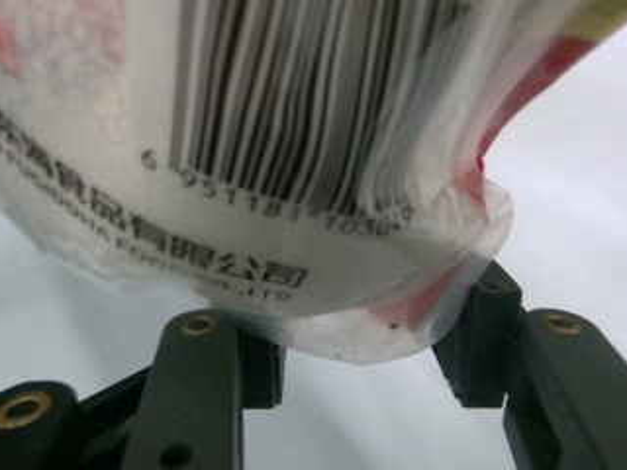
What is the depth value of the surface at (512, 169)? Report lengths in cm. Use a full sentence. The camera depth at the surface at (512, 169) is 21.2 centimeters.
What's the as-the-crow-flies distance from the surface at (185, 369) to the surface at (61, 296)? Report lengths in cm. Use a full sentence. The surface at (61, 296) lies at a distance from the surface at (185, 369) of about 18.9 centimeters.
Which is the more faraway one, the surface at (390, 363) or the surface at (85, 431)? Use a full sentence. Measured from the camera, the farther of the surface at (390, 363) and the surface at (85, 431) is the surface at (390, 363).
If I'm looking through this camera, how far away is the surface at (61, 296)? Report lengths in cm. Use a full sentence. The photo places the surface at (61, 296) at a depth of 21.7 centimeters.
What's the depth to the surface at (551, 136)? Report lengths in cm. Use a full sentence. From the viewpoint of this photo, the surface at (551, 136) is 22.1 centimeters away.
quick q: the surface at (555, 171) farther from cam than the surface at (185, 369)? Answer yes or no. yes
